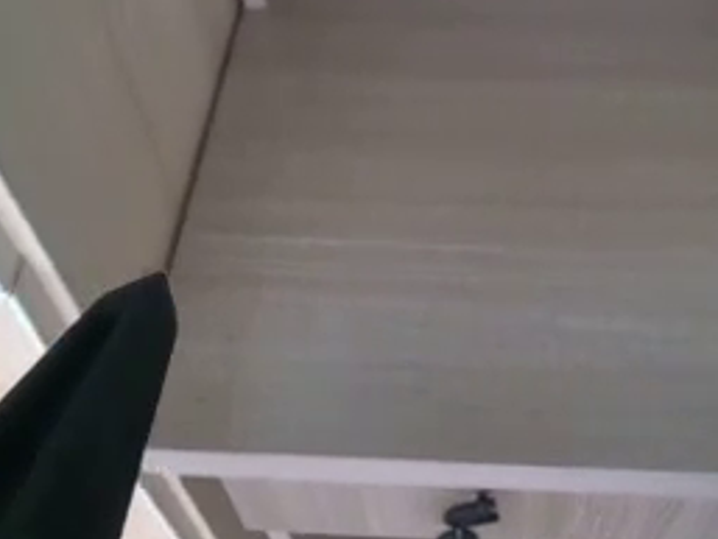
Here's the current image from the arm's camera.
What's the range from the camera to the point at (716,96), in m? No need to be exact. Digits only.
0.57

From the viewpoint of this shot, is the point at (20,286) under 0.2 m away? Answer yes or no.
no

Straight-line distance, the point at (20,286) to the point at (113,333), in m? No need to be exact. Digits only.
0.28

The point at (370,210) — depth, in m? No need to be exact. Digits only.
0.53

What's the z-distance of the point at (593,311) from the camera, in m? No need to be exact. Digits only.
0.48

